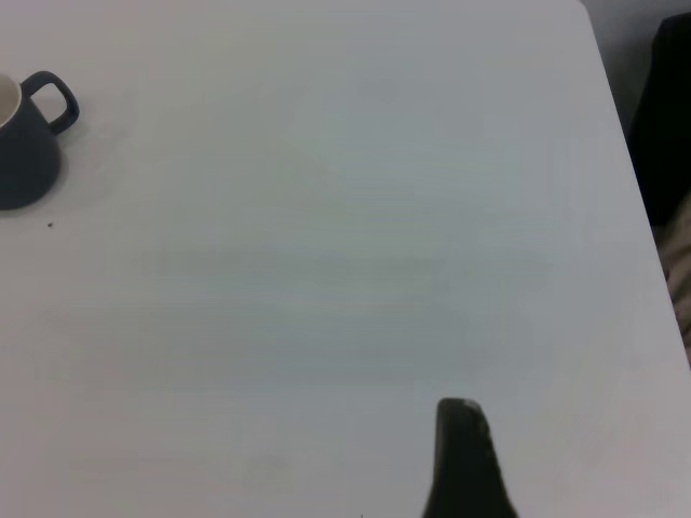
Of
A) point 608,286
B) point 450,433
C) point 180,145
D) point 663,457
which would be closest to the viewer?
point 450,433

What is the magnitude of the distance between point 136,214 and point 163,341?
121mm

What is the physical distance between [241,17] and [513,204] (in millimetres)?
337

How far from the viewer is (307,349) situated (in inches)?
19.50

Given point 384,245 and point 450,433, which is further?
point 384,245

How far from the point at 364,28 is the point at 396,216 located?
9.00 inches

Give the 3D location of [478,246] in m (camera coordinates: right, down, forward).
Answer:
(0.114, -0.015, 0.540)

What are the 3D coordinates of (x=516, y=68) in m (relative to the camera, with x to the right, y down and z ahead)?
(0.171, -0.190, 0.641)

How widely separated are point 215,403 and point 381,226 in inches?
7.74

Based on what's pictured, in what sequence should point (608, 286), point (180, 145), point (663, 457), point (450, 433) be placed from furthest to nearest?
point (180, 145) > point (608, 286) > point (663, 457) > point (450, 433)

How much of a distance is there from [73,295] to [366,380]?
0.24 meters

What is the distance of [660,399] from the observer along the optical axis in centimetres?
48.0

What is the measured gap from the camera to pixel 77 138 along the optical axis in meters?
0.59

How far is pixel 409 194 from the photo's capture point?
565mm

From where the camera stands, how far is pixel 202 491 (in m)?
0.45

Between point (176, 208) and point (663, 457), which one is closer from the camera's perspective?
point (663, 457)

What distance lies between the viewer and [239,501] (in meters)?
0.44

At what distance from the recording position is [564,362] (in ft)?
1.61

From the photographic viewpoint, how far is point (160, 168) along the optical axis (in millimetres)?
578

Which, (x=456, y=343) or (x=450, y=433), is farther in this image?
(x=456, y=343)

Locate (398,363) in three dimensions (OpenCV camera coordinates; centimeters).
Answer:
(4.4, 7.4, 49.0)

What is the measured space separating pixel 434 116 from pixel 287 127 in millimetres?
136

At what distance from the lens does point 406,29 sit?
2.187 feet
